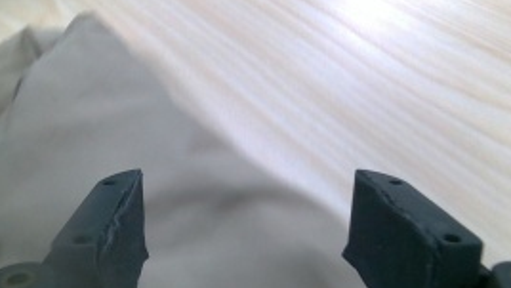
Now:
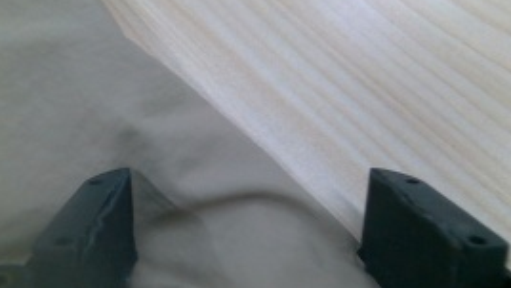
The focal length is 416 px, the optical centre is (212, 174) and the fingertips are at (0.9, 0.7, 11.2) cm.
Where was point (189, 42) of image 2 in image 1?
[220, 99]
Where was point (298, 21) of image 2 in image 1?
[295, 82]
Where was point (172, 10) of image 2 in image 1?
[207, 79]
